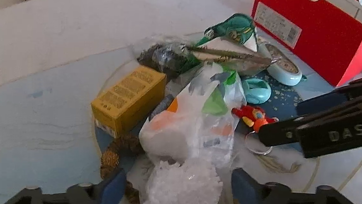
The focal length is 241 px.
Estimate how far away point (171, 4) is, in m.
0.425
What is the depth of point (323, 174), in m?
0.206
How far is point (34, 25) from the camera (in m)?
0.344
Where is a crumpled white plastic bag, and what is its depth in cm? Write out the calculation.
Position in the image: (181, 190)
Edges: (144, 188), (223, 188)
Apparent size = 223 - 144 = 79 px
True size ~ 5.1 cm
Distance = focal length * true size / apparent size = 241 * 5.1 / 79 = 15.6 cm
